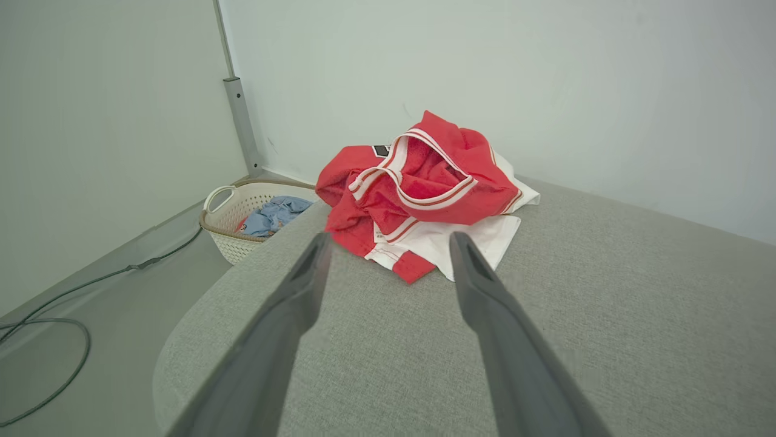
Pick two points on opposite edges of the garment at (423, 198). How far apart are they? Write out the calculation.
Actual size ~ 21.5 cm
Endpoints: (344, 148), (506, 250)
Size in pixels = sqrt((506 - 344)**2 + (250 - 148)**2) = 191 px
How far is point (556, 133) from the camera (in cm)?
56.8
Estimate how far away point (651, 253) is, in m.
0.313
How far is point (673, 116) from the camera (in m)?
0.473
